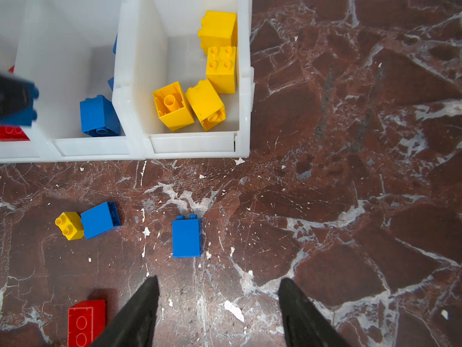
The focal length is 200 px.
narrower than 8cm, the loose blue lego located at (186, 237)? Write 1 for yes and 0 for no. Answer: 1
